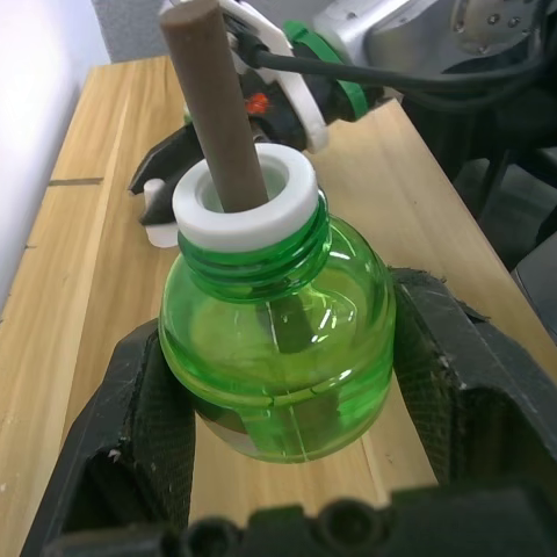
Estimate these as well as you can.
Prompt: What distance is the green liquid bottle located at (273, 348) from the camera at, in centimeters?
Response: 7.3 cm

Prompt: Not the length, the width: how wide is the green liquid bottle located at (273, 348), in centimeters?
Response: 4.1 cm

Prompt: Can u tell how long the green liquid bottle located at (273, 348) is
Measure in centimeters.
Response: 5.7 cm

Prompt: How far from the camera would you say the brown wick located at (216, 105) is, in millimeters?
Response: 63 mm

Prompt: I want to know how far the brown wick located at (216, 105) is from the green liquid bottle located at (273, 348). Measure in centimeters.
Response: 3.8 cm

